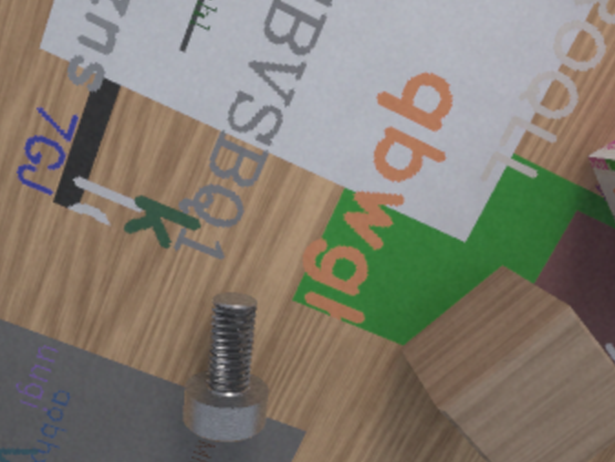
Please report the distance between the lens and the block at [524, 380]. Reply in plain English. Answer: By my estimate, the block at [524, 380] is 168 mm from the camera.
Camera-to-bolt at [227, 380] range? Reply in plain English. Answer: The distance from the camera to the bolt at [227, 380] is 189 mm.
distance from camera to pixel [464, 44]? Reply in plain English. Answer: Looking through the camera, pixel [464, 44] is about 196 mm away.
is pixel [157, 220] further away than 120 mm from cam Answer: Yes
